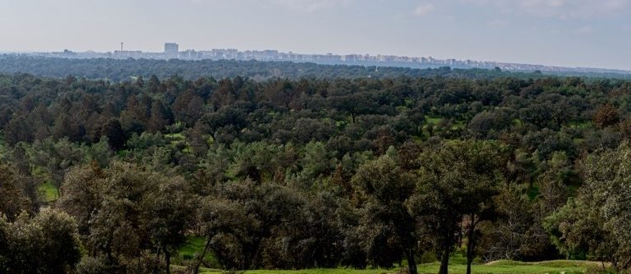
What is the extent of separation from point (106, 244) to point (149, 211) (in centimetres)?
293

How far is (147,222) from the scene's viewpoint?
107ft

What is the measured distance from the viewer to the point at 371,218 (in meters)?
31.9

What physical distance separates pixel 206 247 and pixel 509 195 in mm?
35583

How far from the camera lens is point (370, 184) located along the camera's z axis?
32018 millimetres

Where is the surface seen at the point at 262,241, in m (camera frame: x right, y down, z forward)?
(-5.13, 10.16, 55.24)

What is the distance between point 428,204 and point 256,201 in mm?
18983

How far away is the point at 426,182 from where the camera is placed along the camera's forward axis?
30.3 m

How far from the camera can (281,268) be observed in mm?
54088

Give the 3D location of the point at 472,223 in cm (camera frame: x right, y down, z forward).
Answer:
(888, 489, 3192)

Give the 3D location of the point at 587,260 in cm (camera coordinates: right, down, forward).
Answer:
(2425, 1101, 5014)

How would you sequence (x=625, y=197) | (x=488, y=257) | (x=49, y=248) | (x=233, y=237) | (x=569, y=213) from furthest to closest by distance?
(x=488, y=257) → (x=233, y=237) → (x=569, y=213) → (x=49, y=248) → (x=625, y=197)

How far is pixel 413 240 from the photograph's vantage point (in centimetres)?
3344

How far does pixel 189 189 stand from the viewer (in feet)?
162

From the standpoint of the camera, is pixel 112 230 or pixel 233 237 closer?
pixel 112 230

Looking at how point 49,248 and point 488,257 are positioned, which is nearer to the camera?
point 49,248

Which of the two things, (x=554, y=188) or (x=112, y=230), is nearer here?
(x=112, y=230)

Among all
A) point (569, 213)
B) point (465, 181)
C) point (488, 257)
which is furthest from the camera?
point (488, 257)

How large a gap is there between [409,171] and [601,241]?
12334mm

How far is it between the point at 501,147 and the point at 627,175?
55.7 feet

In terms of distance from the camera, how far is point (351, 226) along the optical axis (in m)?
47.6

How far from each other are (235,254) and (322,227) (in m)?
8.52

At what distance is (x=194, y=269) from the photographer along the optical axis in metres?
37.6
